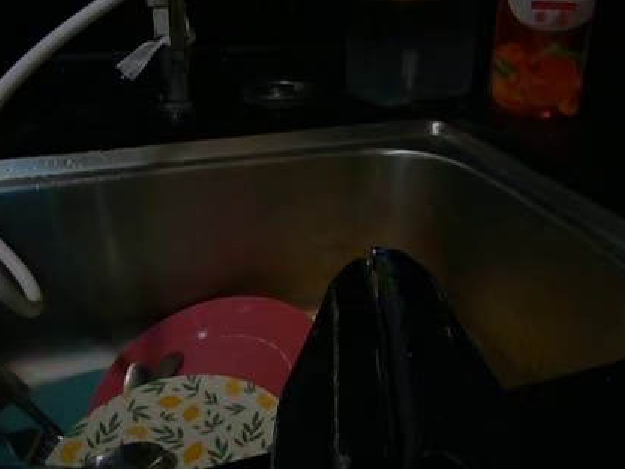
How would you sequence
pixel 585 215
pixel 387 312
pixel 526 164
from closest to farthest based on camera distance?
pixel 387 312
pixel 585 215
pixel 526 164

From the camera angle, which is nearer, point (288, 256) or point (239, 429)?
point (239, 429)

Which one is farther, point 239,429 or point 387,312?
point 239,429

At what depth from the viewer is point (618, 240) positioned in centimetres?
42.0

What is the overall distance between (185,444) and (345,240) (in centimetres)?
24.8

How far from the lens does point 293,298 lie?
638 mm

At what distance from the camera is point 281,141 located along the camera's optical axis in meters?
0.582

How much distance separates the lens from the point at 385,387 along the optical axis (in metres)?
0.073

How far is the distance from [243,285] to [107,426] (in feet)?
0.595

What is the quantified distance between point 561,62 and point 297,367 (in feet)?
1.796

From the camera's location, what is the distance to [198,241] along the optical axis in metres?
0.581

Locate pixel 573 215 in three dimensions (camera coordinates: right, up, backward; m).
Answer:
(0.197, 0.015, -0.455)

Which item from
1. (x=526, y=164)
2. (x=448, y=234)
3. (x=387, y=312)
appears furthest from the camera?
(x=448, y=234)

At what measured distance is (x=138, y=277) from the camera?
0.578 meters

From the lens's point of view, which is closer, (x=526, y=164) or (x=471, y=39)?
(x=526, y=164)

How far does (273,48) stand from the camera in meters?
0.643

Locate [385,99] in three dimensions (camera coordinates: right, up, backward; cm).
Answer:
(7.6, 14.0, -62.2)

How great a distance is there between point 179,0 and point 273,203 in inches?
7.90

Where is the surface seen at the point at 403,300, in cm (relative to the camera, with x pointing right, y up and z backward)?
(1.3, -0.9, -8.7)

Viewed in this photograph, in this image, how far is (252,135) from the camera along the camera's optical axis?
0.578 m

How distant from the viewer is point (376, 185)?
602 mm

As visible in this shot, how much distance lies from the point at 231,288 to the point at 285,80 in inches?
8.74

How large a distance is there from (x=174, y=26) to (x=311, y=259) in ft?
0.854
